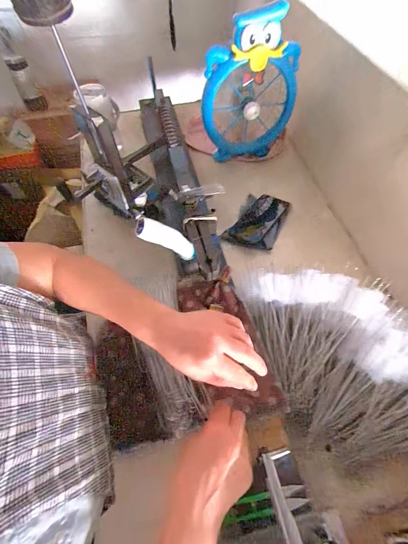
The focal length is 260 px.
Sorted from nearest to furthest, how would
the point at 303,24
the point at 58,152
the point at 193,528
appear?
the point at 193,528 < the point at 303,24 < the point at 58,152

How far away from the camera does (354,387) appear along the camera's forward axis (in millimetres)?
393

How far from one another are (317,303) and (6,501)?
398mm

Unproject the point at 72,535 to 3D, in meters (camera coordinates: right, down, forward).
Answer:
(-0.115, 0.229, 0.224)

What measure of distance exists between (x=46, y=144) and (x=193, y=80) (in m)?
0.83

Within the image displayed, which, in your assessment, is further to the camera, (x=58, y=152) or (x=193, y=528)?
(x=58, y=152)

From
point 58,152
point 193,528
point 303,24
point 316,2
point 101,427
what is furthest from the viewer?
point 58,152

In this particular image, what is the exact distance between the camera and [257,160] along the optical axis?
29.13 inches

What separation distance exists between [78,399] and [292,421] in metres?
0.32

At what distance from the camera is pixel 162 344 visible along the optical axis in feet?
1.01

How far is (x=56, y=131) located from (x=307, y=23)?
1.03 meters

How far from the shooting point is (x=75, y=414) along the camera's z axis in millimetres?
274

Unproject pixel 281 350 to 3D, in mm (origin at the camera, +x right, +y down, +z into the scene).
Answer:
(129, 130, 428)

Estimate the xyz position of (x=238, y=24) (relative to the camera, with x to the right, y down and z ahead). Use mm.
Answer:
(68, -495, 516)

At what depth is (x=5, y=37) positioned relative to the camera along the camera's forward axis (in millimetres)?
907

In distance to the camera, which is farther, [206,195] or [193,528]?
[206,195]

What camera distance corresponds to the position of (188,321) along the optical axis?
30.6 cm

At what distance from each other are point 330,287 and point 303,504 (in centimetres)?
29.5

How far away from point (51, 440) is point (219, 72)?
700mm

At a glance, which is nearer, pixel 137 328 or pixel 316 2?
pixel 137 328

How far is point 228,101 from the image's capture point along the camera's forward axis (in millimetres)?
635

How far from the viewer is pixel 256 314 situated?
0.44m

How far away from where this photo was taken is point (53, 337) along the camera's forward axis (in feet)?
0.93
